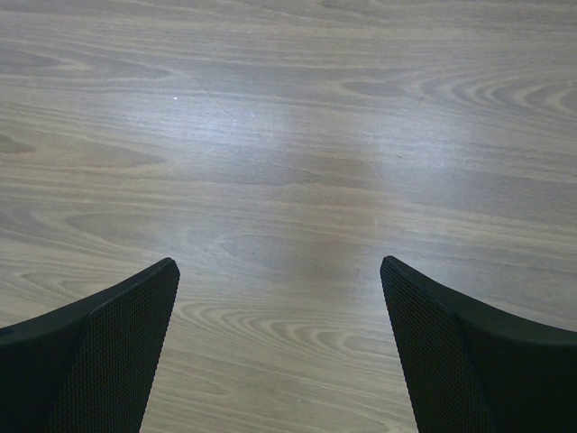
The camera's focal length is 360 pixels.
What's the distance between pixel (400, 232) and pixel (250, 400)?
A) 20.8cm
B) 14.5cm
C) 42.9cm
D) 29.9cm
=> A) 20.8cm
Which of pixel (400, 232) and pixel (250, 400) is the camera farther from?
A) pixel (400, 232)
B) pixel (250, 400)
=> B) pixel (250, 400)
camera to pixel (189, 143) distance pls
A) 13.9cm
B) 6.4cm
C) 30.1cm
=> C) 30.1cm
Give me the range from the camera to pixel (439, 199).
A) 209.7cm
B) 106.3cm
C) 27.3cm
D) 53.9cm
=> C) 27.3cm
